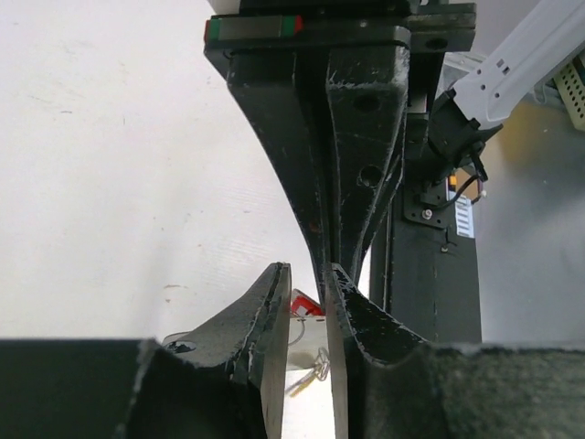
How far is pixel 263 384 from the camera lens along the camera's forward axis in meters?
0.073

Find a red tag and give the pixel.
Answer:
(310,305)

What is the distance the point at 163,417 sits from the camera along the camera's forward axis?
35 mm

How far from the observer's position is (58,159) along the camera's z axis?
18.88 inches

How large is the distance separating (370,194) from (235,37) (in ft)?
0.231

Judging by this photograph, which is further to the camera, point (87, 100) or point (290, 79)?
point (87, 100)

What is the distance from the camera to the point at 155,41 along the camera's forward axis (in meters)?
0.588

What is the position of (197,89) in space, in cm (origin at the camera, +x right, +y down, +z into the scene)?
(-13.3, -18.4, 56.7)

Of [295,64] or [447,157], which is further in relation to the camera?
[447,157]

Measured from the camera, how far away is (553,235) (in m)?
0.605

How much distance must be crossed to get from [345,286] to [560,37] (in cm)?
39.8

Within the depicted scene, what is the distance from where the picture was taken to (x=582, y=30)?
355 millimetres

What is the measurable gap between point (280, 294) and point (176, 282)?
0.363 m

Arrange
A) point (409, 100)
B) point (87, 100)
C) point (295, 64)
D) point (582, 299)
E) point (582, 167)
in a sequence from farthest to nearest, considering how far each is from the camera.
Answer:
1. point (582, 167)
2. point (582, 299)
3. point (87, 100)
4. point (409, 100)
5. point (295, 64)

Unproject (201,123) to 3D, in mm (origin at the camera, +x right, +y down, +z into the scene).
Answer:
(-123, -129, 544)

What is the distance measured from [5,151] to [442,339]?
56.8 centimetres

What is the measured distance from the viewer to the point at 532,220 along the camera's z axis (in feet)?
1.996

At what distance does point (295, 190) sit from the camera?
15.4cm
